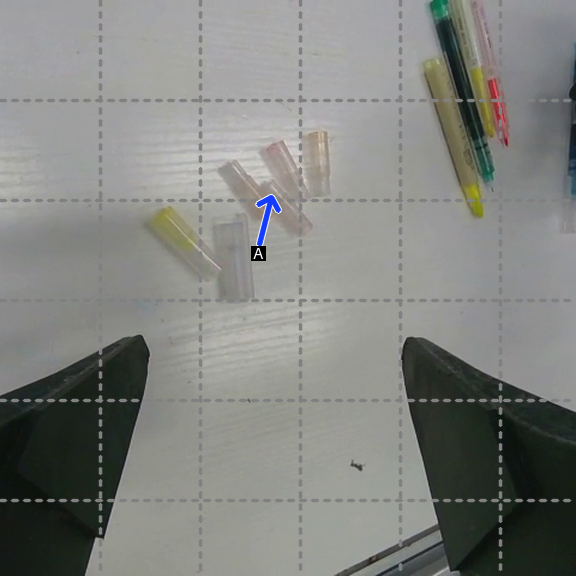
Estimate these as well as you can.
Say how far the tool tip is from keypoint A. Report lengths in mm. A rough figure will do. About 114 mm.
